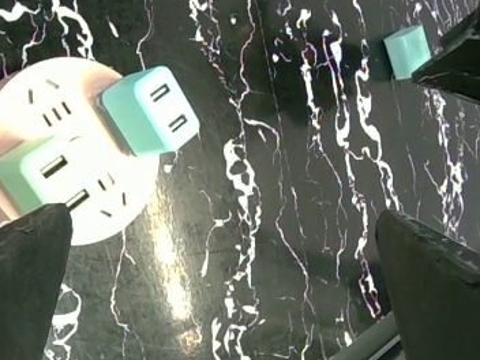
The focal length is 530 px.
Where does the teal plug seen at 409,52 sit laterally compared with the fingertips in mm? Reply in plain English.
I need to move sideways to line up with the teal plug seen at 409,52, and the move is 172 mm right.
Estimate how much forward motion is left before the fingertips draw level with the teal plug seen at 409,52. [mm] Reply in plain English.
For the fingertips to be even with the teal plug seen at 409,52, the arm must advance 326 mm.
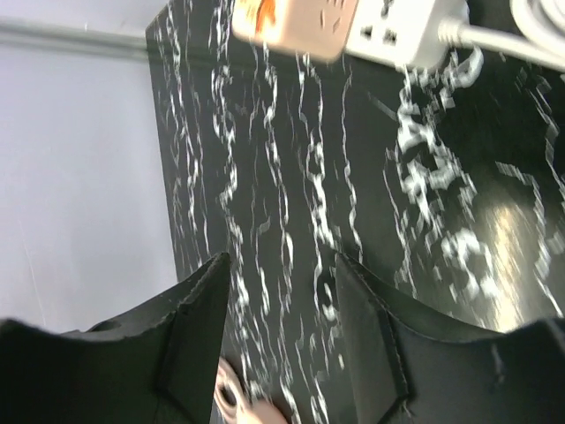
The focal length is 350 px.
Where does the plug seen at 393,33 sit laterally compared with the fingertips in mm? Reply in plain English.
I need to move sideways to line up with the plug seen at 393,33, and the move is 68 mm right.
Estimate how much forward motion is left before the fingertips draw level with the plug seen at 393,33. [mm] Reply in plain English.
For the fingertips to be even with the plug seen at 393,33, the arm must advance 138 mm.
